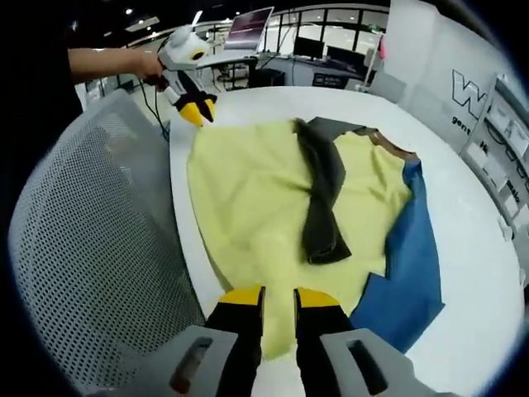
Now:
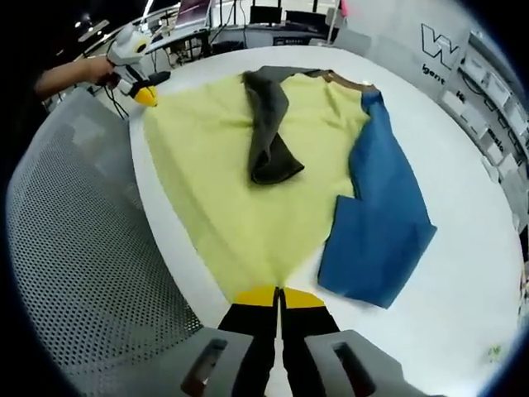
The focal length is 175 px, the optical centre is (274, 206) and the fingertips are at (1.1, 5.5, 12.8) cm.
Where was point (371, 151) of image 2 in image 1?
[408, 234]
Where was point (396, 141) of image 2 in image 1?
[429, 220]
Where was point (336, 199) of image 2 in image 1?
[368, 276]
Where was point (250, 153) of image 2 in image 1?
[305, 227]
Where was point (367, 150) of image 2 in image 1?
[405, 231]
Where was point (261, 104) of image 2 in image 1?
[322, 174]
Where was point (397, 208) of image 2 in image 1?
[417, 284]
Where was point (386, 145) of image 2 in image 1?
[420, 224]
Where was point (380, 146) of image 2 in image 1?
[416, 227]
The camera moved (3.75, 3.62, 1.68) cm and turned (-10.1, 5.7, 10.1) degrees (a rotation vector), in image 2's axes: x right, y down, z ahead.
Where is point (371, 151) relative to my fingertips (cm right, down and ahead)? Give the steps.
Same point in image 1: (408, 234)
Lens distortion: too large to triangulate
Depth ≈ 16.9 cm
Right of the camera ≈ 11.0 cm
Down from the camera ≈ -6.2 cm
Offset = (right, down, depth) - fingertips = (11.0, -6.2, 16.9) - (1.1, 5.5, 12.8) = (9.9, -11.7, 4.1) cm
Between the fingers? no
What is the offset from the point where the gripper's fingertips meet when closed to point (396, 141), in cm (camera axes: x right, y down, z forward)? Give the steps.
Same point in image 1: (429, 220)
Lens distortion: too large to triangulate
Depth ≈ 21.7 cm
Right of the camera ≈ 19.6 cm
Down from the camera ≈ -10.5 cm
Offset = (right, down, depth) - fingertips = (19.6, -10.5, 21.7) - (1.1, 5.5, 12.8) = (18.5, -16.0, 8.9) cm
Between the fingers? no
